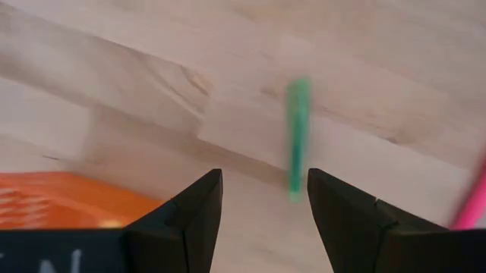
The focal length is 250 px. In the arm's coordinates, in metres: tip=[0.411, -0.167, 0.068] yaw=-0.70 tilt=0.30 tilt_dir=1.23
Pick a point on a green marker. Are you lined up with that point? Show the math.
Green marker: pixel (298, 136)
Spot straight below the gripper: (270, 158)
Gap right in the image ≈ 0.021 m
Gap up in the image ≈ 0.016 m
Image right, in the arm's axes = (cos(yaw), sin(yaw)) = (cos(-0.70), sin(-0.70)) = (0.765, -0.644)
Image up, in the arm's axes = (-sin(yaw), cos(yaw)) = (0.644, 0.765)
Move = gap right × image right + gap up × image up = 0.021 × (0.765, -0.644) + 0.016 × (0.644, 0.765) = (0.026, -0.001) m
Target = tip + move = (0.411, -0.167) + (0.026, -0.001) = (0.437, -0.168) m
Length of the move = √(0.026² + (-0.001)²) = 0.026 m
Lined up (within 0.02 m)? 0.026 ≥ 0.02, so no
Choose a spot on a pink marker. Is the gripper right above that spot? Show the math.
Pink marker: pixel (472, 208)
Spot straight below the gripper: (270, 158)
Gap right in the image ≈ 0.146 m
Gap up in the image ≈ -0.037 m
Image right, in the arm's axes = (cos(yaw), sin(yaw)) = (cos(-0.70), sin(-0.70)) = (0.765, -0.644)
Image up, in the arm's axes = (-sin(yaw), cos(yaw)) = (0.644, 0.765)
Move = gap right × image right + gap up × image up = 0.146 × (0.765, -0.644) + (-0.037) × (0.644, 0.765) = (0.088, -0.122) m
Target = tip + move = (0.411, -0.167) + (0.088, -0.122) = (0.499, -0.289) m
Length of the move = √(0.088² + (-0.122)²) = 0.150 m
Lined up (within 0.02 m)? 0.150 ≥ 0.02, so no
